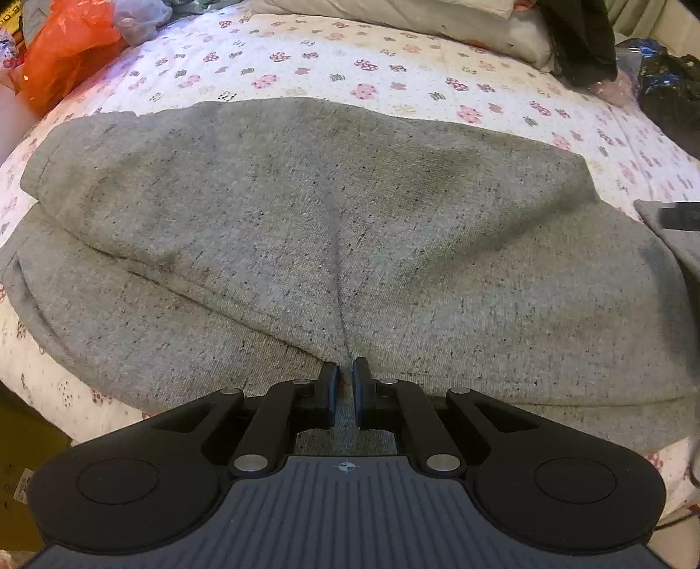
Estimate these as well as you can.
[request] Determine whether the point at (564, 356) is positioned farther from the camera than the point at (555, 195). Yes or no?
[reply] No
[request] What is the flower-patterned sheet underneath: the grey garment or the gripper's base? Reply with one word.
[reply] Garment
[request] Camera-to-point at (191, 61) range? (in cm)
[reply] 33.9 cm
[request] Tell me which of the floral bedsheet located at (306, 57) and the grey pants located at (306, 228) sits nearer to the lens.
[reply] The grey pants
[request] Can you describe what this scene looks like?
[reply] A large grey fabric garment lies spread and partly folded on a bed with a white, flower-patterned sheet. A black two-fingered gripper reaches in from the bottom, with its tips close to the garment. Plastic bags and other fabric items are around the far edges of the bed.
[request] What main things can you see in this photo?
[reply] Grey garment, flower-patterned sheet, plastic bags, dark cloth, black gripper
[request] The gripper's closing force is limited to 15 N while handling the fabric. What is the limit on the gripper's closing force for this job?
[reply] The closing force is limited to 15 N.
